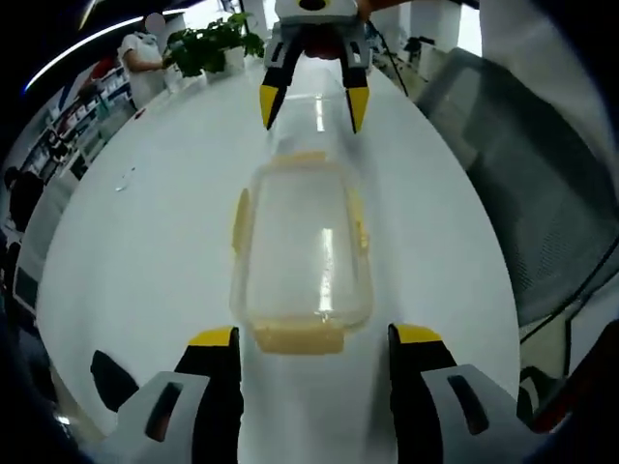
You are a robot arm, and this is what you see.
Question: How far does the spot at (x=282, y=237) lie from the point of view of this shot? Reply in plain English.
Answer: Looking through the camera, the spot at (x=282, y=237) is about 7.2 inches away.

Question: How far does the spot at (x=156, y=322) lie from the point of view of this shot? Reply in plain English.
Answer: Looking through the camera, the spot at (x=156, y=322) is about 5.7 inches away.

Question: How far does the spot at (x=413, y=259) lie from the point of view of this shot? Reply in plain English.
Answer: Looking through the camera, the spot at (x=413, y=259) is about 6.5 inches away.

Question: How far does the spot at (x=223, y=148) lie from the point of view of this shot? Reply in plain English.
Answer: Looking through the camera, the spot at (x=223, y=148) is about 10.7 inches away.

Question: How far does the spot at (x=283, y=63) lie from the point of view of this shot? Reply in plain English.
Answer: Looking through the camera, the spot at (x=283, y=63) is about 6.1 inches away.

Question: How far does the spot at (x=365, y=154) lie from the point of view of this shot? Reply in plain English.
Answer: Looking through the camera, the spot at (x=365, y=154) is about 9.4 inches away.

